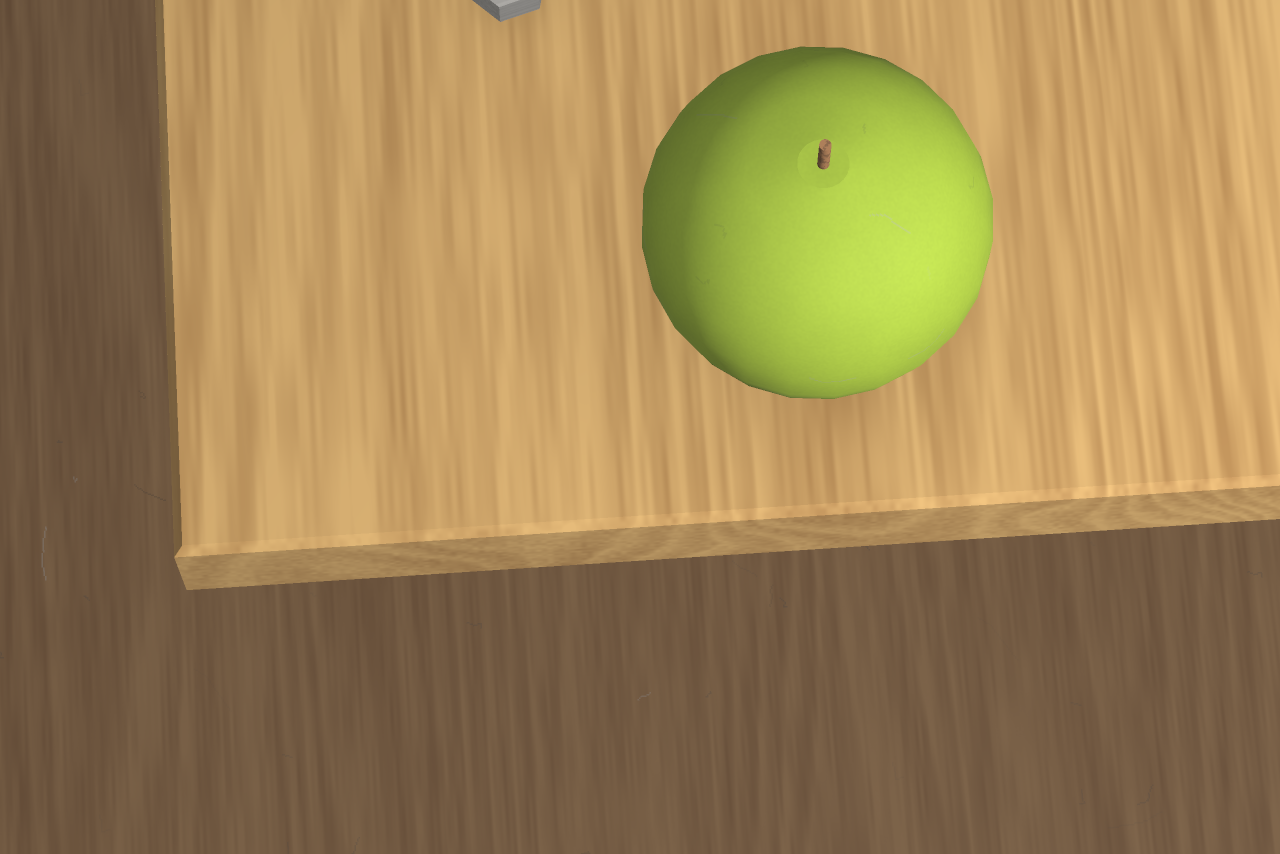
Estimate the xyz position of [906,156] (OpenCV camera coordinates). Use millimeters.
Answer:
(54, -55, 852)

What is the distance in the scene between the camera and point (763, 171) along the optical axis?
850 mm

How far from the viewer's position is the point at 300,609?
1709 millimetres

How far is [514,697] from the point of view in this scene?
5.569 feet

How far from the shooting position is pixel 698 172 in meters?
0.857

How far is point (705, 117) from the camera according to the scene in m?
0.863

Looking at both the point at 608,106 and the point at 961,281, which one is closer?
the point at 961,281

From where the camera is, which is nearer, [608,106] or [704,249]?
[704,249]

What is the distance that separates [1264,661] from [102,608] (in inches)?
18.59

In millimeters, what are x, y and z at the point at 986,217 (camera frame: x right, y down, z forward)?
(72, -43, 868)

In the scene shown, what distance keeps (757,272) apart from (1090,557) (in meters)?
0.885

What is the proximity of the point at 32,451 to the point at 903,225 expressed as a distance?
0.933 m

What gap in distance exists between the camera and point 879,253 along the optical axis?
0.848m

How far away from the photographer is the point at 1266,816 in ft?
5.517

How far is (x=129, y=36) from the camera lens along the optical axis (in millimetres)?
1787

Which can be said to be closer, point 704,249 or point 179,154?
point 704,249

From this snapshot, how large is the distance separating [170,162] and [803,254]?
0.516 ft

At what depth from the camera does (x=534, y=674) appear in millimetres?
1700

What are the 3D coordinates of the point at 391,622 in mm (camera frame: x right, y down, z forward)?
(-101, 79, 1707)

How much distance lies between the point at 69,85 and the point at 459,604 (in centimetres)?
28.4
